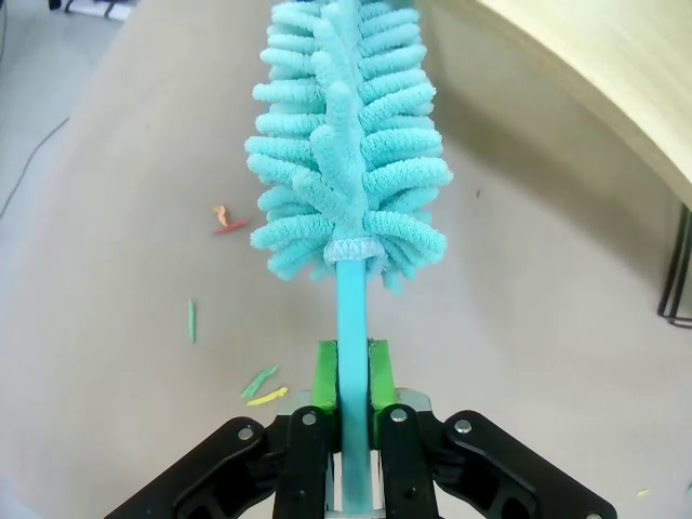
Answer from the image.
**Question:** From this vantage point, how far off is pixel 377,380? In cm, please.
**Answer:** Estimated at 12.0 cm.

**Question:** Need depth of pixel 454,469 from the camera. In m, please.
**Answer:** I'd estimate 0.094 m.

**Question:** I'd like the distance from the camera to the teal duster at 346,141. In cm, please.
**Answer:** Its depth is about 11.4 cm.

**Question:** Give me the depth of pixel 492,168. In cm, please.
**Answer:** Roughly 28.7 cm from the viewpoint.

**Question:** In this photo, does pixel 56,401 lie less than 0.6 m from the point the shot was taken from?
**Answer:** yes

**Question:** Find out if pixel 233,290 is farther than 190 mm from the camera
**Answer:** yes

